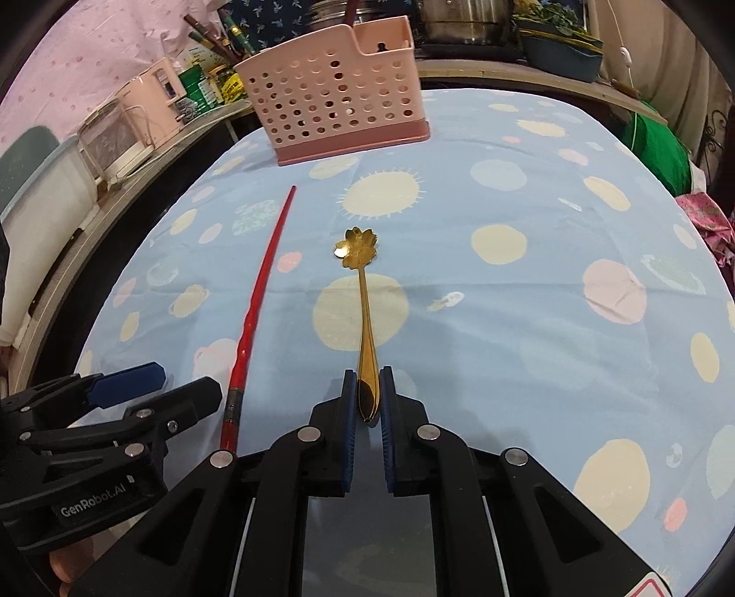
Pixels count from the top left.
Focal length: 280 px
[request] If I'm looking through this camera, how far away is the pink caddy @ (337, 98) (centimetres)?
[reply] About 22.8 cm.
[request] If I'm looking through this camera, how far away is the desk @ (528, 321) (centimetres)?
[reply] About 12.6 cm.
[request] If I'm looking through this camera, how far away is the surface at (341, 316) (centimetres)?
[reply] About 15.5 cm.
[request] If I'm looking through this camera, how far away is the gold spoon @ (363, 294) (centimetres)?
[reply] About 16.0 cm.
